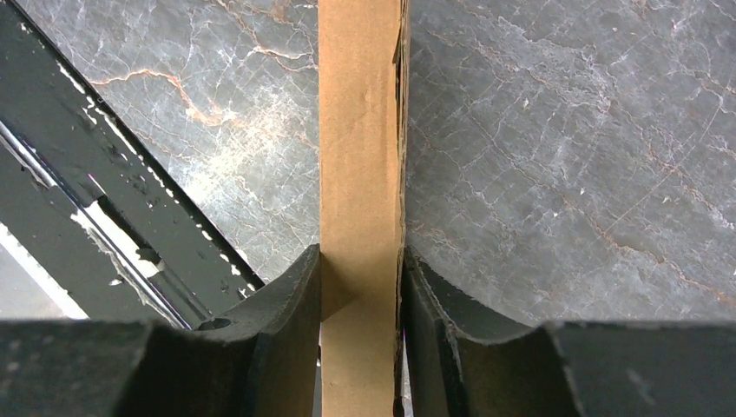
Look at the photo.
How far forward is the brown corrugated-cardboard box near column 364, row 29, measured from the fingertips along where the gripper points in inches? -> 2 in
